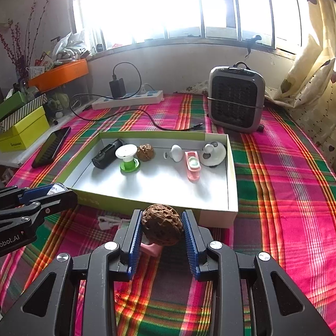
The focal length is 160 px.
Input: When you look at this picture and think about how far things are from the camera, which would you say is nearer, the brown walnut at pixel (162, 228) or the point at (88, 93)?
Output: The brown walnut at pixel (162, 228).
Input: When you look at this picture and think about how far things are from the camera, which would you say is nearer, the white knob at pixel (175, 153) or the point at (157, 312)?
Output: The point at (157, 312).
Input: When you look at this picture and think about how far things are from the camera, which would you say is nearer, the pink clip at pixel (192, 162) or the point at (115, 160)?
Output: The pink clip at pixel (192, 162).
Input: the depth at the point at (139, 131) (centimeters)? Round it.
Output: 28 centimeters.
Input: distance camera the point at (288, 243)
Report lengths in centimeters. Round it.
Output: 14 centimeters.
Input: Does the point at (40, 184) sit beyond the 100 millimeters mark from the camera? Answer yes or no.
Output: Yes.
